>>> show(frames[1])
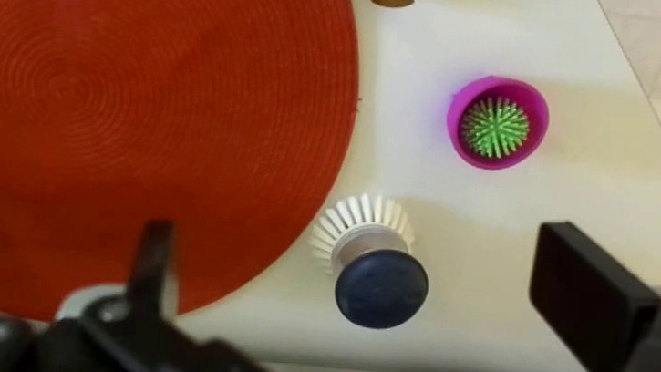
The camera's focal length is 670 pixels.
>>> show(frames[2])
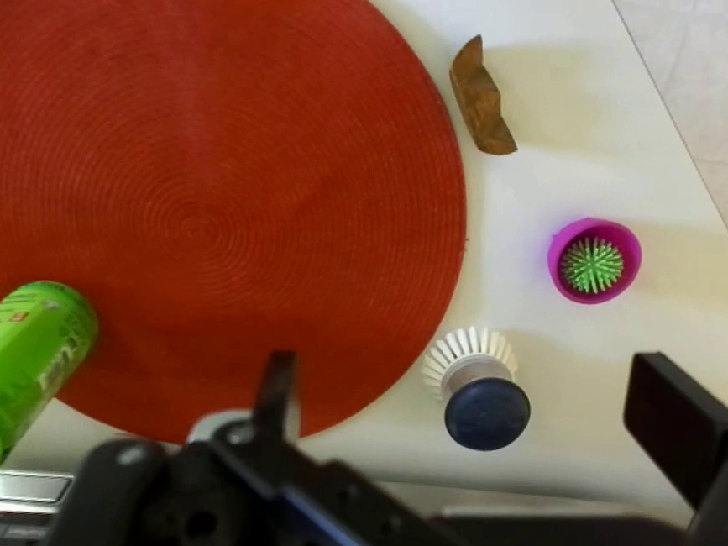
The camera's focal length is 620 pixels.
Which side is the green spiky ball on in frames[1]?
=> Right.
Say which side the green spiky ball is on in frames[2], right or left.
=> Right.
